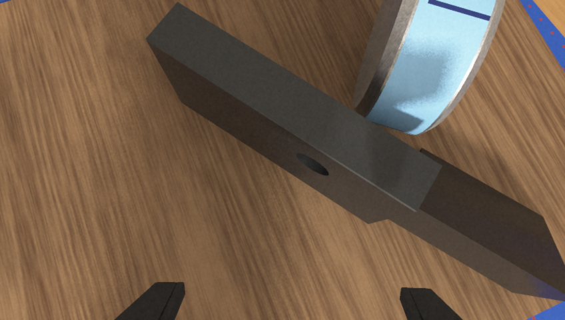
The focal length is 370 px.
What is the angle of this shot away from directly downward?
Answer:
about 14 deg
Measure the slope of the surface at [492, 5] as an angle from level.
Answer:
about 13 deg
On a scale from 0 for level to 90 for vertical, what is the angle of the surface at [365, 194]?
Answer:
about 90 deg
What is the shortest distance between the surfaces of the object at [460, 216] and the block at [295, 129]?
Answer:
about 0.5 centimetres
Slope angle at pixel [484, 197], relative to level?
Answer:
about 44 deg
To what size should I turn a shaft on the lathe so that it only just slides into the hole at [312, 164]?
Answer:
about 1.6 centimetres
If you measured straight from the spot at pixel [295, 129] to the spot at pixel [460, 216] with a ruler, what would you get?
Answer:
about 8.5 centimetres
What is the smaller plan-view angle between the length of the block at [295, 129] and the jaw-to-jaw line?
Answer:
about 32 deg
